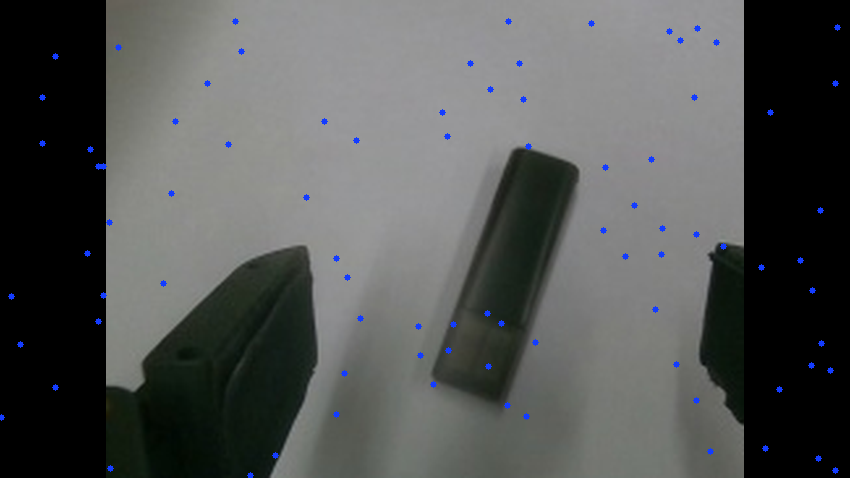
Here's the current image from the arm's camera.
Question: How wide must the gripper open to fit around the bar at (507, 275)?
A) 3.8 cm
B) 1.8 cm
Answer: B

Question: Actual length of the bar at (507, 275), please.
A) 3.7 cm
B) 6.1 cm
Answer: B

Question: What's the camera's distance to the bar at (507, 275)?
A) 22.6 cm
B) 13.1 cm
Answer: B

